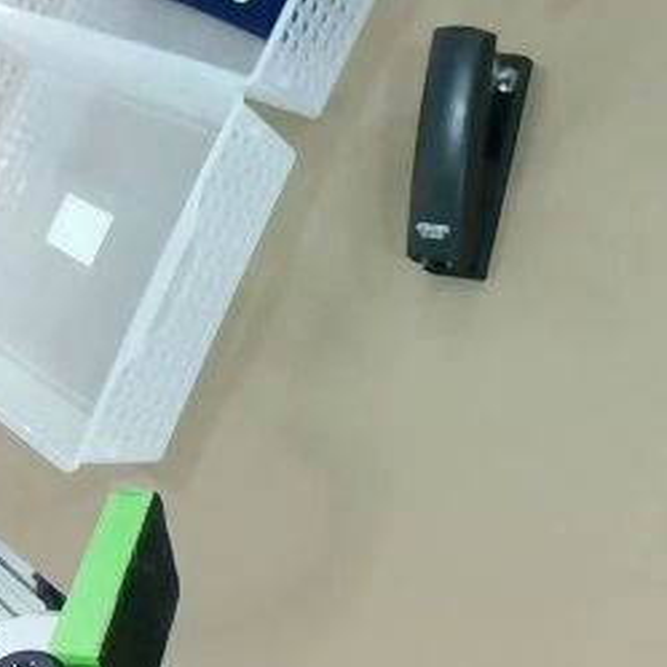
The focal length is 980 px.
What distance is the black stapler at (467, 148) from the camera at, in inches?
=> 17.6 inches
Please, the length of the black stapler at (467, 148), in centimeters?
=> 11.5 centimeters
